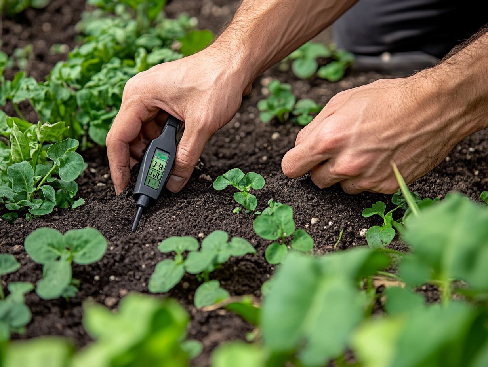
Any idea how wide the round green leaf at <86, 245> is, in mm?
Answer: 28 mm
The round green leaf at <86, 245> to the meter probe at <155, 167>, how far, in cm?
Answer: 12.8 cm
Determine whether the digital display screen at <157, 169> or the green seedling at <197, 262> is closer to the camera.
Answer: the green seedling
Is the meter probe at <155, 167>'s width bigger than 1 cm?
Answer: yep
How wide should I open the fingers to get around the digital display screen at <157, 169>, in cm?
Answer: 1.2 cm
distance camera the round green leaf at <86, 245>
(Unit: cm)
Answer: 46.2 cm
